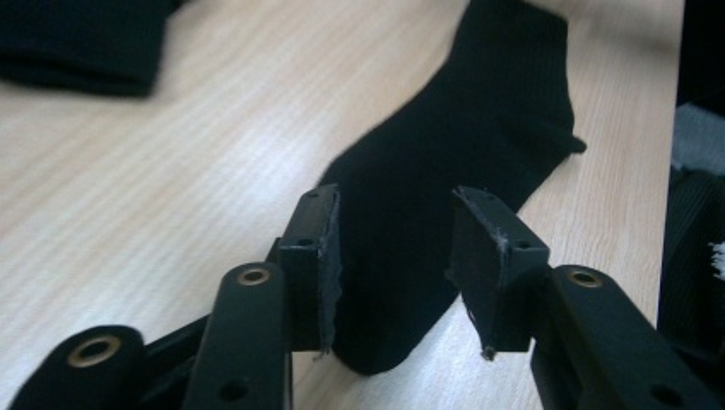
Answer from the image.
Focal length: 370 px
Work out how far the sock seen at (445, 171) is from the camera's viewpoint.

Roughly 0.179 m.

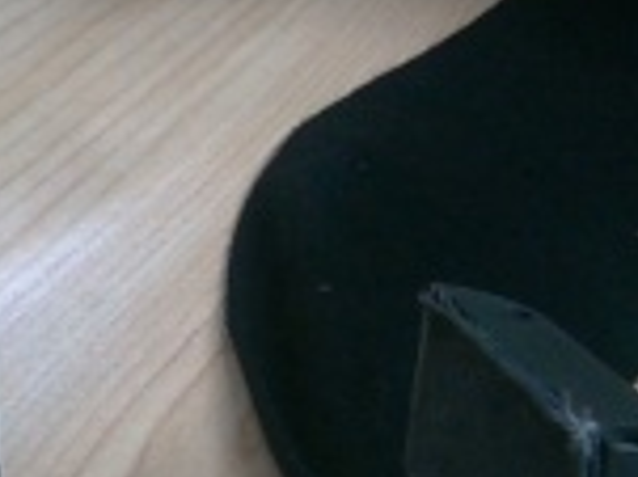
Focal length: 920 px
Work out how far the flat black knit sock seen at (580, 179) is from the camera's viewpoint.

Roughly 0.211 m.

